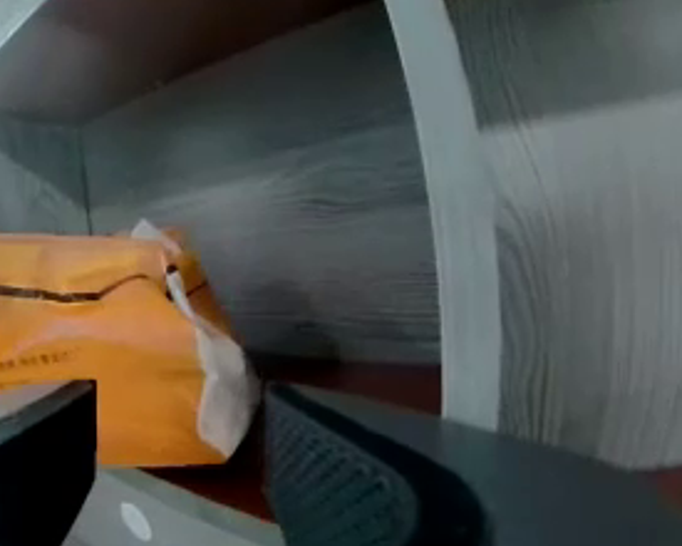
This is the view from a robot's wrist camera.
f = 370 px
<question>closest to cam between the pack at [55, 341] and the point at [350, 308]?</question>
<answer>pack at [55, 341]</answer>
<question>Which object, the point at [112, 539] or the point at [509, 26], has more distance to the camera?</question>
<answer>point at [112, 539]</answer>
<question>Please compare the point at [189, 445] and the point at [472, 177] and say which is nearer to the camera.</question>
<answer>point at [472, 177]</answer>
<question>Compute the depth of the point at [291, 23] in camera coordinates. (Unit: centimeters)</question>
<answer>19.1</answer>
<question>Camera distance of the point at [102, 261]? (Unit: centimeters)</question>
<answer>11.8</answer>
